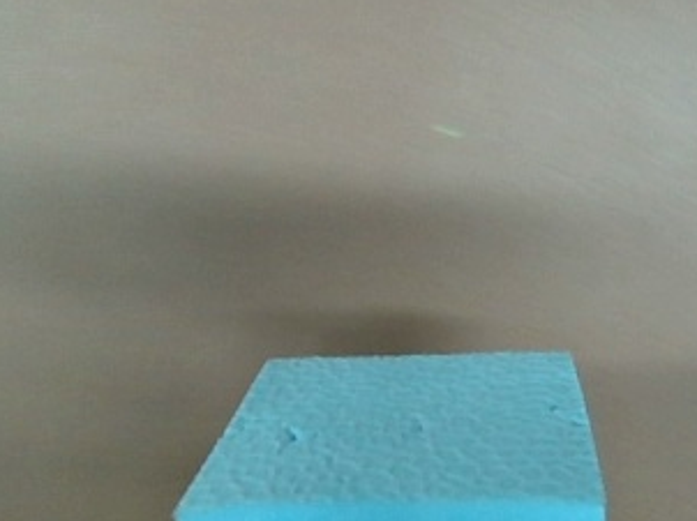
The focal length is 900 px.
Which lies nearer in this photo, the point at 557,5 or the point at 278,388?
the point at 278,388

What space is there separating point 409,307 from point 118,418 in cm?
9.2

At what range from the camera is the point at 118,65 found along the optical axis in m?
0.26

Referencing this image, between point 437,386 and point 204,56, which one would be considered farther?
point 204,56

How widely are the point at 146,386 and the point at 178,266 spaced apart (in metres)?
0.04

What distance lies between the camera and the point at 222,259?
0.26 meters

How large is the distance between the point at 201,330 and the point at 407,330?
2.33 inches

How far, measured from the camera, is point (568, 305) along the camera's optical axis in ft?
0.79

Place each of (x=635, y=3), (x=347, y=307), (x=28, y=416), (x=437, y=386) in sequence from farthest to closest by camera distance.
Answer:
(x=28, y=416), (x=347, y=307), (x=635, y=3), (x=437, y=386)

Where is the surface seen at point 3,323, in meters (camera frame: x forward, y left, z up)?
(0.275, 0.099, -0.018)

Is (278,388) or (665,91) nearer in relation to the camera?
(278,388)

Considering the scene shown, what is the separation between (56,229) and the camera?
0.27 m

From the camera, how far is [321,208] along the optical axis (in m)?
0.25

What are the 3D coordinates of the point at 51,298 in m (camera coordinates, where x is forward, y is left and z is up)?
(0.272, 0.085, -0.011)

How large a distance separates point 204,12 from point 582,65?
0.11m

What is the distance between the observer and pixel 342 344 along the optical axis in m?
0.26

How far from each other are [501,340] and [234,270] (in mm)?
78

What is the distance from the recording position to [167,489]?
10.65 inches

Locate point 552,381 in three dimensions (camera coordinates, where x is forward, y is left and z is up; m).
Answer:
(0.147, -0.034, -0.020)

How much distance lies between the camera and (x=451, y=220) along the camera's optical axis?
24.6 centimetres

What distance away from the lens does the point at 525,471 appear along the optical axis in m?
0.12

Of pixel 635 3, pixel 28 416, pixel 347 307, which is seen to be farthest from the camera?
pixel 28 416
